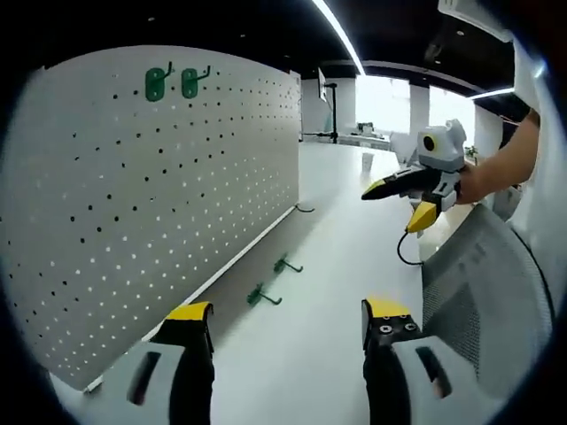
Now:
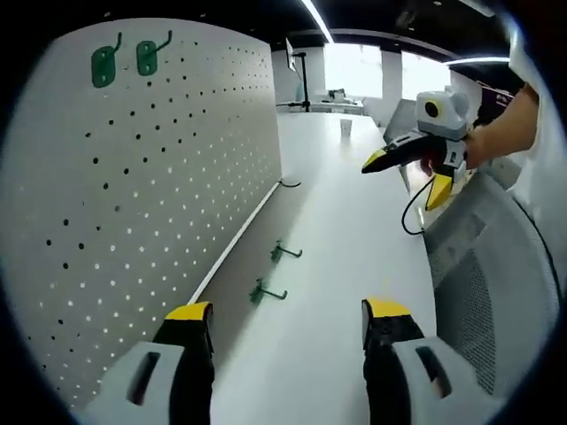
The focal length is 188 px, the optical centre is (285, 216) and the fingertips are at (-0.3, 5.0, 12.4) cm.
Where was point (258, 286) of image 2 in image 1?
[257, 289]
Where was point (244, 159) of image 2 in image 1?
[264, 181]
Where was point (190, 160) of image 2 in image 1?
[216, 174]
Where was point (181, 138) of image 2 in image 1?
[211, 154]
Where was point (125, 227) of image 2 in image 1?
[138, 225]
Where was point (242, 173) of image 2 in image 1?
[260, 193]
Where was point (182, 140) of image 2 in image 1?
[211, 156]
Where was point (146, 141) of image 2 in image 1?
[180, 152]
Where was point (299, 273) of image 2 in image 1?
[298, 285]
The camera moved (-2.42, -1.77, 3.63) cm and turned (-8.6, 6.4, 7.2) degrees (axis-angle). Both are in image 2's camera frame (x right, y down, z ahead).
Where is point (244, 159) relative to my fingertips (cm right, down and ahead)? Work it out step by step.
In image 1: (264, 181)
Lens distortion: small
Corrected for the turn = (264, 181) rotated by (8.6, -6.4, -7.2) degrees = (235, 154)
Shift in x = 235 - 244 = -9 px, too small to triangulate
Depth ≈ 32.4 cm
Right of the camera ≈ -7.4 cm
Down from the camera ≈ -10.3 cm
Offset = (right, down, depth) - fingertips = (-7.4, -10.3, 32.4) - (-0.3, 5.0, 12.4) = (-7.1, -15.3, 20.0) cm
If I closed now, would that point be between the fingertips? no
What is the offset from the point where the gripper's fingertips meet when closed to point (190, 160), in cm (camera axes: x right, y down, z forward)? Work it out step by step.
In image 1: (216, 174)
Lens distortion: too large to triangulate
Depth ≈ 20.4 cm
Right of the camera ≈ -11.7 cm
Down from the camera ≈ -6.9 cm
Offset = (right, down, depth) - fingertips = (-11.7, -6.9, 20.4) - (-0.3, 5.0, 12.4) = (-11.4, -11.9, 8.0) cm
If I closed now, would that point be between the fingertips? no
